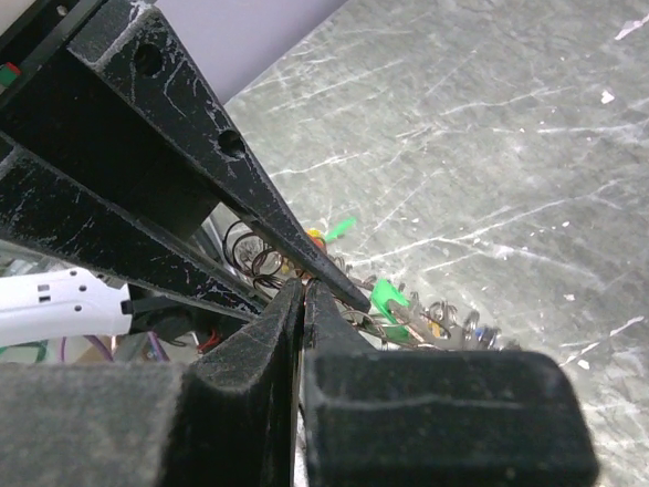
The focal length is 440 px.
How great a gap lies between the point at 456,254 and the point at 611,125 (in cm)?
19.4

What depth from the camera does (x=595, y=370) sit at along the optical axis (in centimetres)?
37.8

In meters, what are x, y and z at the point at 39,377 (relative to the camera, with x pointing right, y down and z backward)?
(-0.023, 0.011, -0.034)

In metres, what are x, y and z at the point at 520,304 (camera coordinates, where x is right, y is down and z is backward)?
(0.186, 0.058, -0.413)

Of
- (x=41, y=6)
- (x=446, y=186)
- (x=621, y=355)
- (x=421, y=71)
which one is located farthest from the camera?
(x=421, y=71)

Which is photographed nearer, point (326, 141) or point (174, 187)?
point (174, 187)

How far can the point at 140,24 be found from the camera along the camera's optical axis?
0.326 ft

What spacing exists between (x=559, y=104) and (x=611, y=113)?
0.156 ft

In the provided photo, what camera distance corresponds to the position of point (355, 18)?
22.48 inches

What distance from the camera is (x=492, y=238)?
1.436 ft

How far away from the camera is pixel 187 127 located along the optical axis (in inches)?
4.60

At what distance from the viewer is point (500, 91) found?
1.541 ft

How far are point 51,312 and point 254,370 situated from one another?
350mm

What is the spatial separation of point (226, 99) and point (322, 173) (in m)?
0.243

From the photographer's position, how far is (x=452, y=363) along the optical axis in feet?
0.124

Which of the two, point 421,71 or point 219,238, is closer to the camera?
point 421,71

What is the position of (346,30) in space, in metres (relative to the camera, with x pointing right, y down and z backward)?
(0.029, -0.283, -0.571)

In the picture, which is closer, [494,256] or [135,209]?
[135,209]

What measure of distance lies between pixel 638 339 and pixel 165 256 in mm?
407

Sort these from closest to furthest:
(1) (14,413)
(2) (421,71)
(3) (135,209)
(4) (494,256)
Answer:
(1) (14,413) < (3) (135,209) < (4) (494,256) < (2) (421,71)

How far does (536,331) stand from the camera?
0.403m

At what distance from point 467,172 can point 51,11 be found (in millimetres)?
422

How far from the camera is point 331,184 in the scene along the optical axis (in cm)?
52.5
